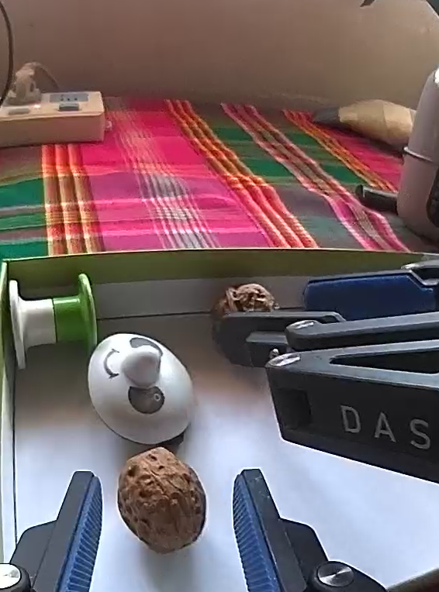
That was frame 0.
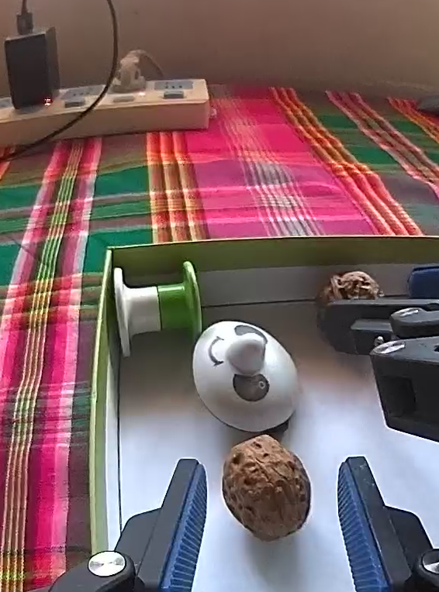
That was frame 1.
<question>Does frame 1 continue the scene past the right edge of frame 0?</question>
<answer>no</answer>
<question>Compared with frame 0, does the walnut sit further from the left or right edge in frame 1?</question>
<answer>left</answer>
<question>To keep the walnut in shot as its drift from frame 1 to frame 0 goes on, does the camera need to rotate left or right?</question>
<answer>left</answer>
